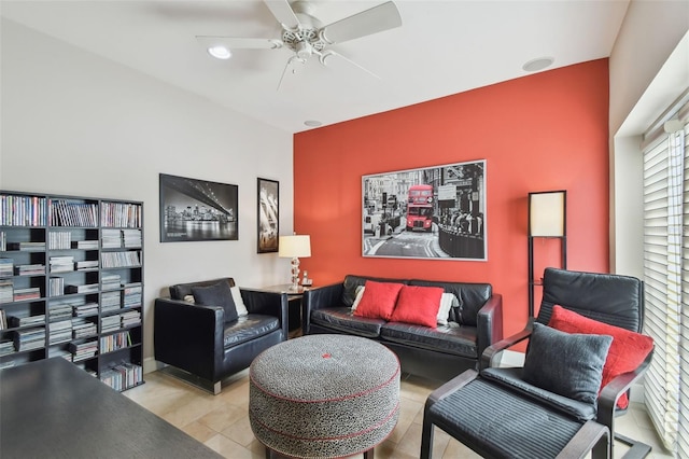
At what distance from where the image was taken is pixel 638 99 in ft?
6.36

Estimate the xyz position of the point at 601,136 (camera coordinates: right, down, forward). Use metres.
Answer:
(2.20, -0.80, 2.78)

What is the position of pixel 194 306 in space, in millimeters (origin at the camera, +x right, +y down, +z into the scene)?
(-1272, 652, 2748)

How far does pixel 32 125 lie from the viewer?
7.97ft

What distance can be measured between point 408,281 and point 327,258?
51.8 inches

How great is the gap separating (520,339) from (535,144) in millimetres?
1910

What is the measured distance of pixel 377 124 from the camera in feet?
13.2

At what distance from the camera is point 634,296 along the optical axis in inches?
79.7

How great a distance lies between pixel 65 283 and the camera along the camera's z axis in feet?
8.28

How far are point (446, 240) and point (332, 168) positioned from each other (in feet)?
5.99

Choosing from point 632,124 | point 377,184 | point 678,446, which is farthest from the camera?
point 377,184

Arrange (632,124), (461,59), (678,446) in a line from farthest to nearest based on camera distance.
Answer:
(461,59) → (632,124) → (678,446)

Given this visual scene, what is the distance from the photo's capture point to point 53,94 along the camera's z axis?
2529 millimetres

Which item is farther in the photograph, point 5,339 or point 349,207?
point 349,207

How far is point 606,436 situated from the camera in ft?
4.73

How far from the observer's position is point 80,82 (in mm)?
2670

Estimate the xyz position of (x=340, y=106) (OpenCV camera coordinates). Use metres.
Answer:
(-0.04, -1.43, 3.77)

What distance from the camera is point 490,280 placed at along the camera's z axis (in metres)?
3.31

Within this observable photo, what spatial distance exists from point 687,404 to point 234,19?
3.58 m

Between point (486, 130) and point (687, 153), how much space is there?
1723 millimetres

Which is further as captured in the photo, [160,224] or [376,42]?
[160,224]

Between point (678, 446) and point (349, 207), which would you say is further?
point (349, 207)

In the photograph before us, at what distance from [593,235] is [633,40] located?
4.95ft
